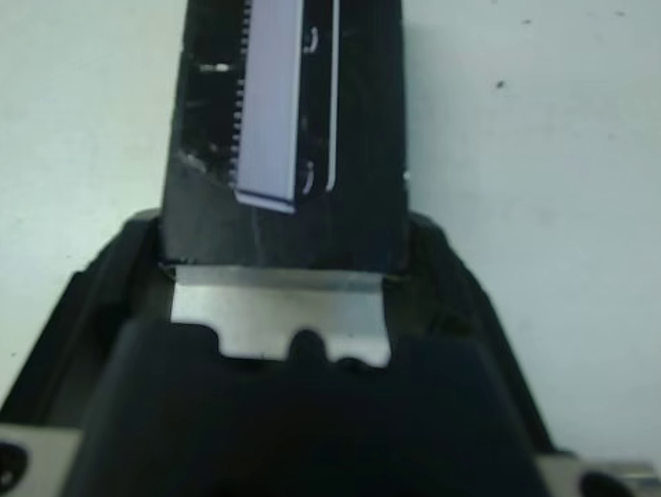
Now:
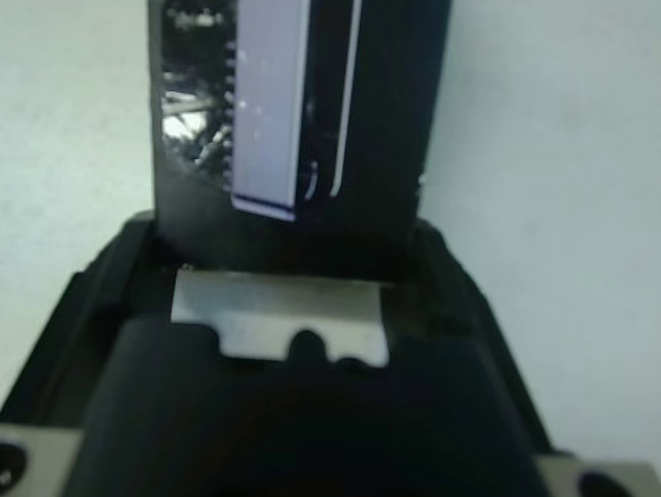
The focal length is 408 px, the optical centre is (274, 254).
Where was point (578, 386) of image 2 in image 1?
[596, 441]
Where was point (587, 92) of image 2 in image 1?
[566, 162]
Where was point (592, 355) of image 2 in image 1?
[606, 409]
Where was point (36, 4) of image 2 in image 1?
[74, 156]
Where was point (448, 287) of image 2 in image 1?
on the gripper
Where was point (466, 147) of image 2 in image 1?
[459, 226]
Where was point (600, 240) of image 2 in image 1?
[599, 298]
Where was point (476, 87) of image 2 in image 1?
[460, 171]
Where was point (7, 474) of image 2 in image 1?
on the gripper
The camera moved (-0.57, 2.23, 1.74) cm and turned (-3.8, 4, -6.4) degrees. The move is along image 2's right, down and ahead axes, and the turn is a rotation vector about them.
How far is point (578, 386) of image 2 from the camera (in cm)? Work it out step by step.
Same point in image 1: (596, 441)
Lens distortion: small
Without the rotation = (596, 441) rotated by (3.8, -4, 6.4) degrees = (525, 431)
Disparity in x = 525 - 578 = -53 px
Pixels from centre = 525 - 274 = 251 px
Depth = (focal length * move right - pixels from centre * move ahead) / disparity = (408 * (-0.57) - 251 * 1.74) / (-53) = (-232.56 - 436.74) / (-53) = -669.3 / (-53) = 12.6 cm
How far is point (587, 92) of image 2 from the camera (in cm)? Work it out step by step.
Same point in image 1: (566, 162)
Lens distortion: small
Without the rotation = (566, 162) rotated by (3.8, -4, 6.4) degrees = (538, 169)
Disparity in y = 169 - 92 = 77 px
Pixels from centre = 169 - 254 = -85 px
Depth = (focal length * move down - pixels from centre * move ahead) / disparity = (408 * 2.23 - (-85) * 1.74) / 77 = (909.84 - (-147.9)) / 77 = 1057.74 / 77 = 13.7 cm
